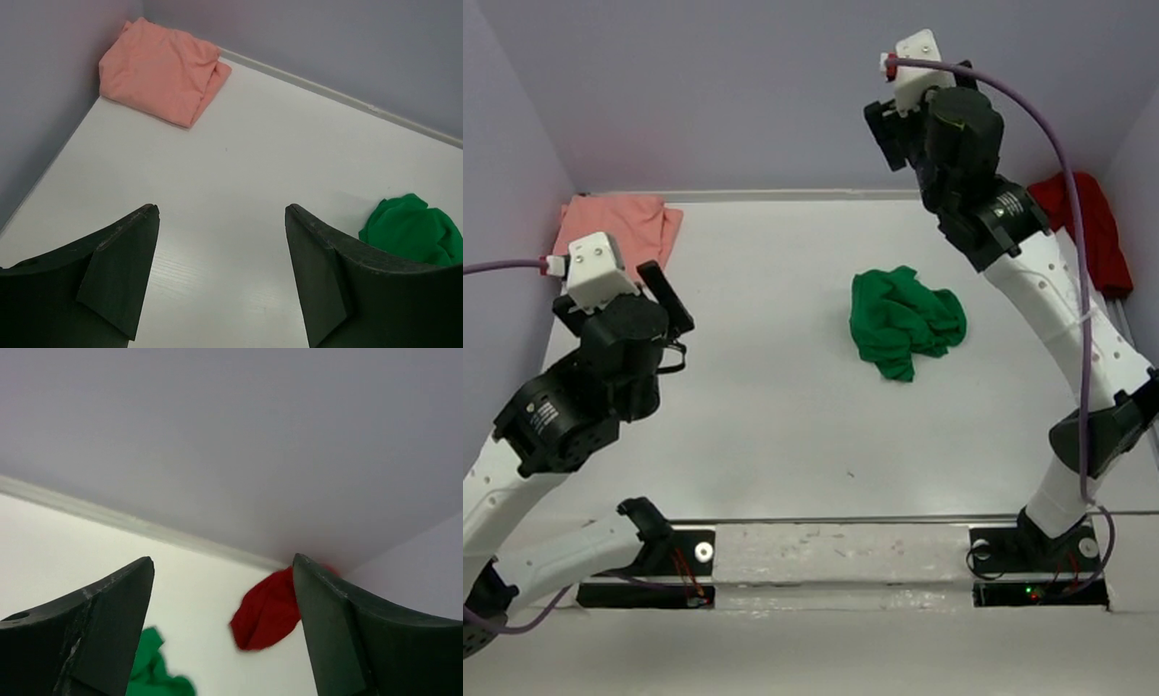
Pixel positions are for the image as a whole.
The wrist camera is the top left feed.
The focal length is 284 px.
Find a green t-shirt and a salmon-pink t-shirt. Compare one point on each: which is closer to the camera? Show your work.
Green t-shirt: pixel (416, 232), depth ≈ 43.1 cm
Salmon-pink t-shirt: pixel (163, 69), depth ≈ 59.1 cm
Compare the depths: 43.1 < 59.1
Closer: green t-shirt
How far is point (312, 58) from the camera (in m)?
0.665
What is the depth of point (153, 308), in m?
0.430
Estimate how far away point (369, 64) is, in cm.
63.2
